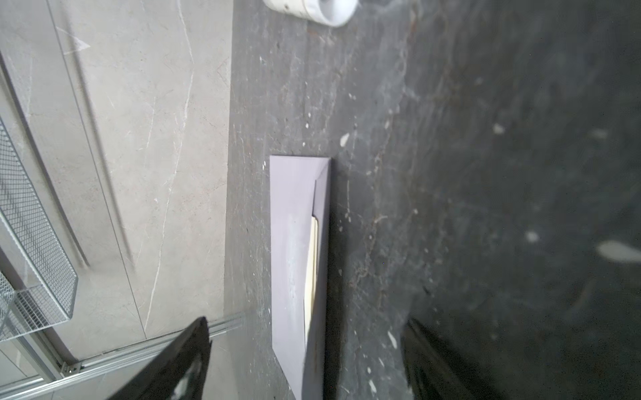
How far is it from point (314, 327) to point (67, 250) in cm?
57.6

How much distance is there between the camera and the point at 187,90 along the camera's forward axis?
1.307 feet

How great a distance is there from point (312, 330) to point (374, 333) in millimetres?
55

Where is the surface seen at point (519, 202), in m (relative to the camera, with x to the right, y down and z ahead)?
(0.062, 0.001, 0.065)

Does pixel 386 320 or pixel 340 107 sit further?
pixel 340 107

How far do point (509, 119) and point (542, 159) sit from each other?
0.014m

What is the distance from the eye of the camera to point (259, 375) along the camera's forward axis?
359 millimetres

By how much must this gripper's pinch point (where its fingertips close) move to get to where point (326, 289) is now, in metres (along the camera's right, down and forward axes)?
(0.015, 0.010, 0.068)

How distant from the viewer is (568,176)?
57 mm

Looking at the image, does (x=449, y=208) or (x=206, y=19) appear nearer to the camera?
(x=449, y=208)

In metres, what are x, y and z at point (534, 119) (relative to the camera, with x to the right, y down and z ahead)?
(0.062, -0.021, 0.061)

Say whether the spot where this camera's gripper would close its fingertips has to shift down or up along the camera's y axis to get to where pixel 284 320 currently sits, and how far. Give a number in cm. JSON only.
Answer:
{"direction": "down", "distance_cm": 6.9}

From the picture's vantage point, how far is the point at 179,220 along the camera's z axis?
52.5 cm

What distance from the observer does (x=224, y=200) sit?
54.3 cm

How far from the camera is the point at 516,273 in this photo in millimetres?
67

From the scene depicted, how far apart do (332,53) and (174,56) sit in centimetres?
35.3

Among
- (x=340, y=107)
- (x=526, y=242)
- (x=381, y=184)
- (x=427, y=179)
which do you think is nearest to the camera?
(x=526, y=242)

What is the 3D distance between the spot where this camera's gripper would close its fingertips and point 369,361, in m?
0.059

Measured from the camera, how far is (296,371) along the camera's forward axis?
220mm

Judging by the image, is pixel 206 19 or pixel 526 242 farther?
pixel 206 19

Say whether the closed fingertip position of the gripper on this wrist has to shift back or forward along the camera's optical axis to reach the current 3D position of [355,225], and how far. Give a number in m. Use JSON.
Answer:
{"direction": "forward", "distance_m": 0.035}

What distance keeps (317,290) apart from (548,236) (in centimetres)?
12.8

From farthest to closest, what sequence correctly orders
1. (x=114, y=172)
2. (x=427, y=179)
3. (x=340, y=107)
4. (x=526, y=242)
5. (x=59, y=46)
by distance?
(x=114, y=172)
(x=59, y=46)
(x=340, y=107)
(x=427, y=179)
(x=526, y=242)

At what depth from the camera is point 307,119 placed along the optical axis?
167 millimetres

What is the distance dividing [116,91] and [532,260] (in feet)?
1.662

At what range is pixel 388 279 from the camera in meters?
0.110

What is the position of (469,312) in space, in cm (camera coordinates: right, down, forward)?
(5.7, 3.7, 7.9)
